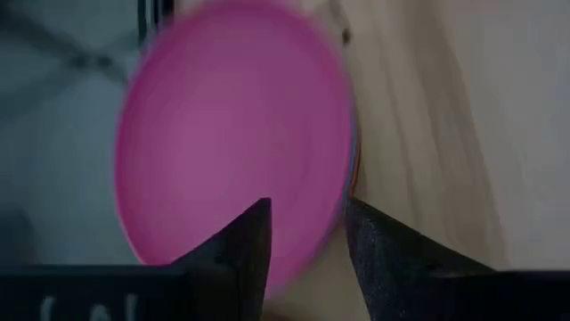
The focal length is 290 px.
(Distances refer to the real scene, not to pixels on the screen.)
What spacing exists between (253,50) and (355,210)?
125mm

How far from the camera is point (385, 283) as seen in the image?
7.4cm

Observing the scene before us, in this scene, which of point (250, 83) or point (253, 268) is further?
point (250, 83)

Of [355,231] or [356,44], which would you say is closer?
[355,231]

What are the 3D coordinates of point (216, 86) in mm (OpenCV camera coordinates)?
(-49, -53, 200)

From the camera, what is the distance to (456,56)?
206mm

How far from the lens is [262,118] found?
0.19 metres

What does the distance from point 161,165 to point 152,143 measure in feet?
0.06

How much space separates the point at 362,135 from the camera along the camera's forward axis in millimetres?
227

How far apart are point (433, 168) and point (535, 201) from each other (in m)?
0.06

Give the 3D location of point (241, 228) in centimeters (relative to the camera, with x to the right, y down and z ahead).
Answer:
(-1.2, 1.8, 7.8)

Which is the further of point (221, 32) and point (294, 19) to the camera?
point (221, 32)

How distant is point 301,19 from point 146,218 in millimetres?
172

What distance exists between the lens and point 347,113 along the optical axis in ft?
0.47

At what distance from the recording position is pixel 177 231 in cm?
20.7

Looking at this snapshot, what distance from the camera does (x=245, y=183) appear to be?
19.0cm

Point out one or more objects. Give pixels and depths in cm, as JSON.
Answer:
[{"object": "pink plate", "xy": [233, 138], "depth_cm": 19.7}]

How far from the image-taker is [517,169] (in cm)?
18.2
